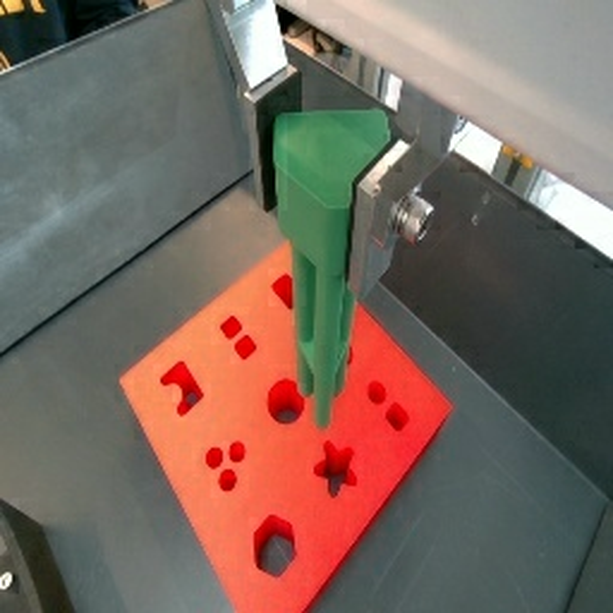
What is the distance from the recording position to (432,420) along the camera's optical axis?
345 millimetres

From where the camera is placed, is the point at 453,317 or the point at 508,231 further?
the point at 453,317

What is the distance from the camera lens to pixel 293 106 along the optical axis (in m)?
0.139

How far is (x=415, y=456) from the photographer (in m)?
0.329

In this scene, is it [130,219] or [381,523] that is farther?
[130,219]

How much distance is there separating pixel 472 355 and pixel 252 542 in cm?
28.2

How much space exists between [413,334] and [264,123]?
35.7cm

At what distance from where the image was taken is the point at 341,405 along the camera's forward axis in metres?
0.350

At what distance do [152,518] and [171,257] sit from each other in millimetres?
253

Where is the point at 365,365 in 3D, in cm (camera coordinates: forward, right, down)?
(37.0, 6.5, 4.4)

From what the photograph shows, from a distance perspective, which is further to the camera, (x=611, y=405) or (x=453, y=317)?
(x=453, y=317)

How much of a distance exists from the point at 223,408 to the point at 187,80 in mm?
380

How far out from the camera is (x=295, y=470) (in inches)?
12.67

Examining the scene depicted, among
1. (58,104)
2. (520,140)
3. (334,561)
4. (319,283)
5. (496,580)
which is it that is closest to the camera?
(520,140)

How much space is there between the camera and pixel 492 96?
70mm

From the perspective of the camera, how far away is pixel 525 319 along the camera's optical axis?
0.357 m

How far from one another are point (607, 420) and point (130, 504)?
446 millimetres

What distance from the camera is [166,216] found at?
0.517 meters

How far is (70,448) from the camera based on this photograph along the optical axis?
377mm

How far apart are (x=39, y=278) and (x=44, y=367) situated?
0.083 metres

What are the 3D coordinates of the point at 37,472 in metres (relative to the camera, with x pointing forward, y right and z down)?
(0.366, -0.259, 0.124)

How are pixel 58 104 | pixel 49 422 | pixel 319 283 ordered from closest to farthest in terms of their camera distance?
pixel 319 283, pixel 49 422, pixel 58 104

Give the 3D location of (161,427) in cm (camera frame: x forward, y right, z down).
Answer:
(33.7, -12.5, 8.2)
